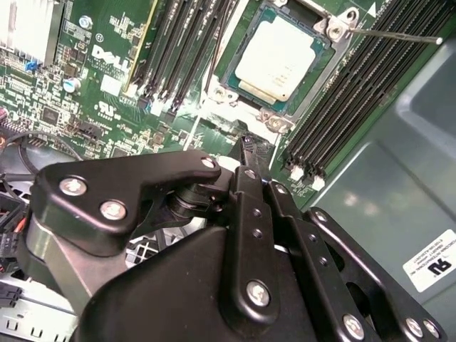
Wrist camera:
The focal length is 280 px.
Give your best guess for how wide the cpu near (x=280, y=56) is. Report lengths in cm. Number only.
4.2
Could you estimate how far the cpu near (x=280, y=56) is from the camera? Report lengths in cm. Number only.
18.2
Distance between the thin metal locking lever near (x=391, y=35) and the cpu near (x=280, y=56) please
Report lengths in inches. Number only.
2.5
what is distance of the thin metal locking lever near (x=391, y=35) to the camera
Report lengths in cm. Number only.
13.8
